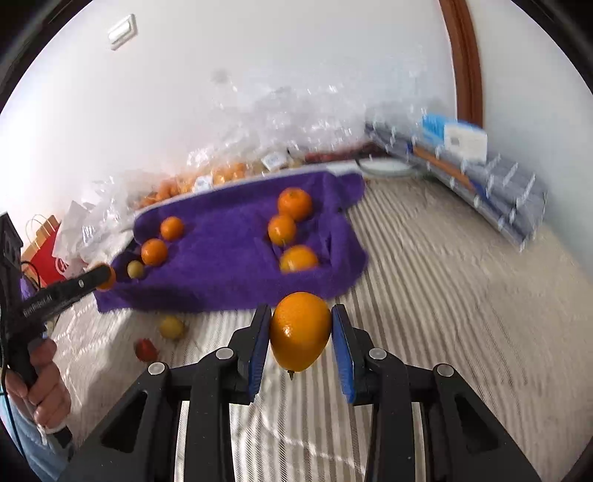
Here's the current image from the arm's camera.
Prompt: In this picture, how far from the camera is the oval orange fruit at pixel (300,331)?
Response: 10.1 cm.

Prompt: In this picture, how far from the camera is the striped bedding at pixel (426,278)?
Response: 19.1 cm.

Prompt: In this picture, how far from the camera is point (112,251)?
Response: 37.3 cm.

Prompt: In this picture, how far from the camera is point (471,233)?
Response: 21.9 cm.

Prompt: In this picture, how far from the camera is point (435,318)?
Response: 16.0 cm.

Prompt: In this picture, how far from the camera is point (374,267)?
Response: 21.6 cm.

